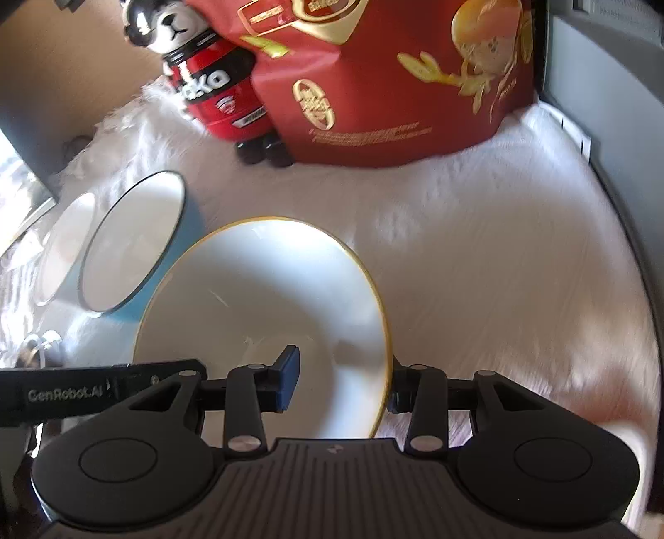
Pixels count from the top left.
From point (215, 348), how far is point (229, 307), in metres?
0.027 metres

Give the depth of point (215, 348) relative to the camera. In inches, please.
6.6 inches

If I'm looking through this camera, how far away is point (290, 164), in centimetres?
28.7 centimetres

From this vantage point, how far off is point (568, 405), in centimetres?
13.2 centimetres

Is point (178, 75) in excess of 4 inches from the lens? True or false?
true

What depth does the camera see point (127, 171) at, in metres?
0.337 metres

